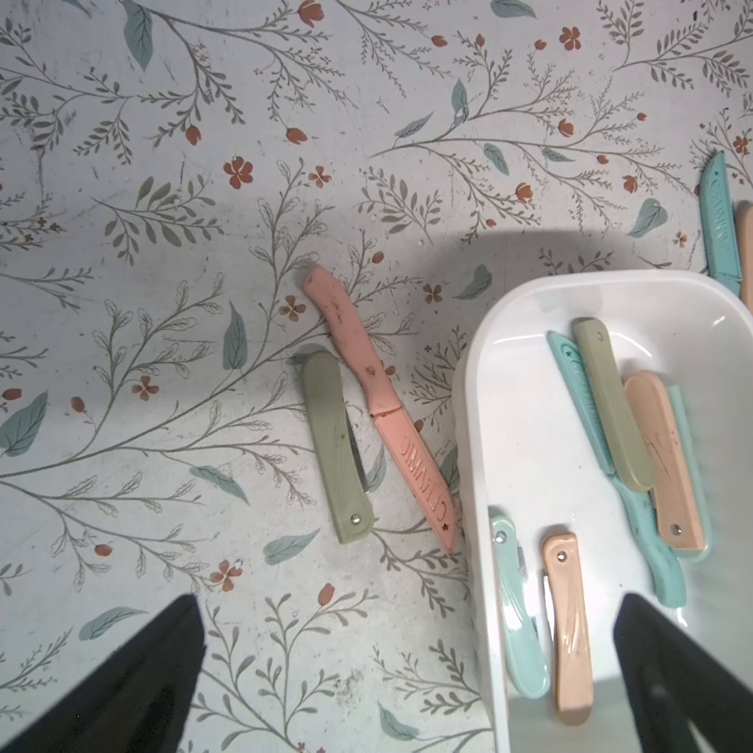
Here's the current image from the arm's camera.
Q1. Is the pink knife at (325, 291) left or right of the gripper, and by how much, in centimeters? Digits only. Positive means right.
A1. -4.5

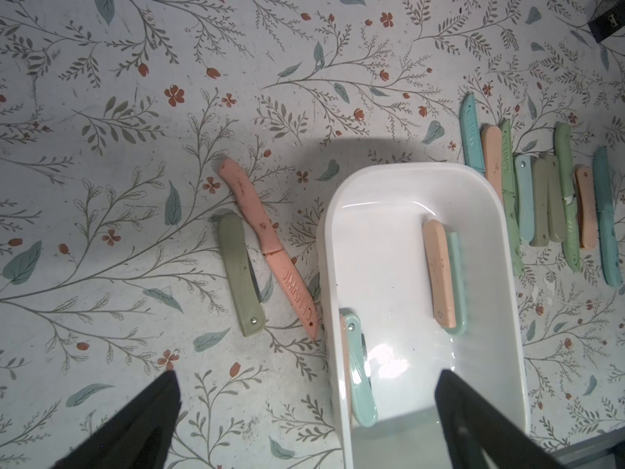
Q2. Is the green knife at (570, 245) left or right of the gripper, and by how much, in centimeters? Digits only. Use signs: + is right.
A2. 32.9

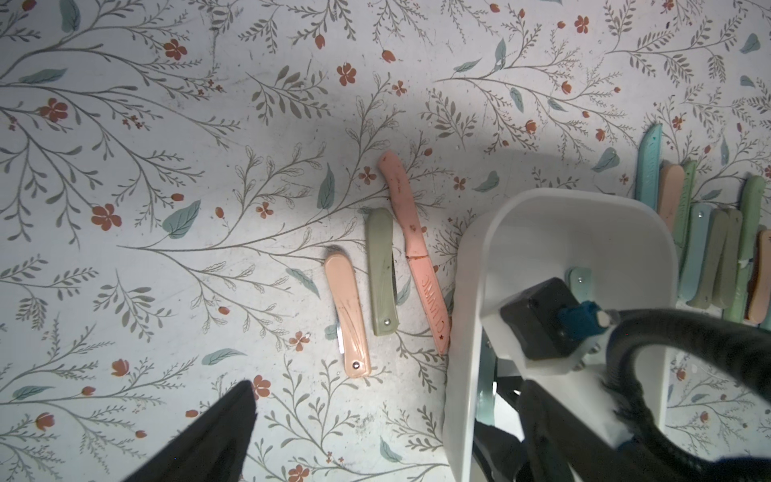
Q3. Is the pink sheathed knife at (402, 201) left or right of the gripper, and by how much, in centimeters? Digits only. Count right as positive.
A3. 1.5

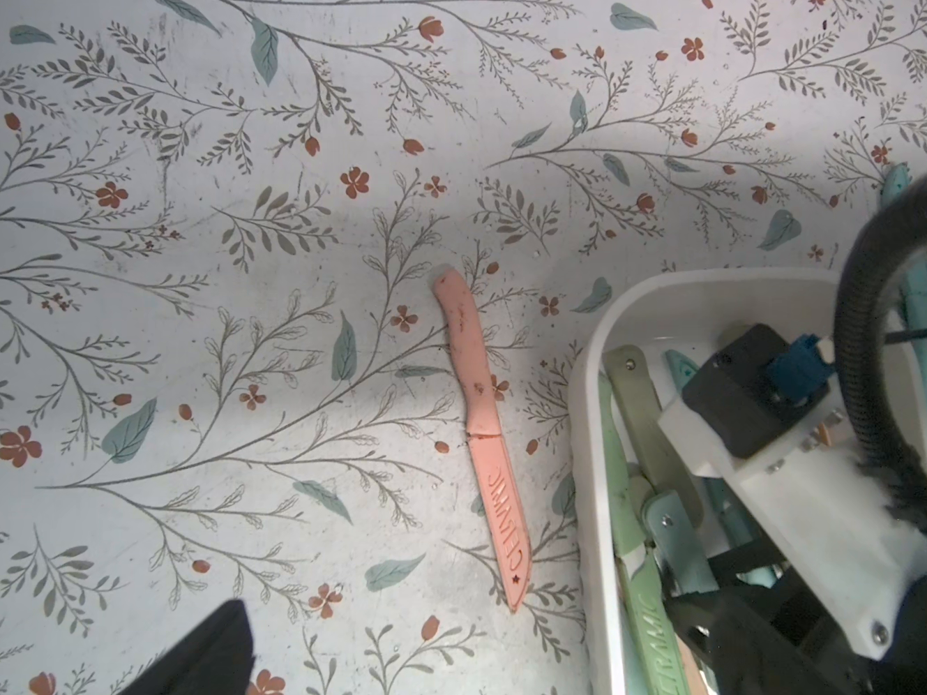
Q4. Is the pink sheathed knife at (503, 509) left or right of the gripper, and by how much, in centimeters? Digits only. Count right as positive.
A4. 1.4

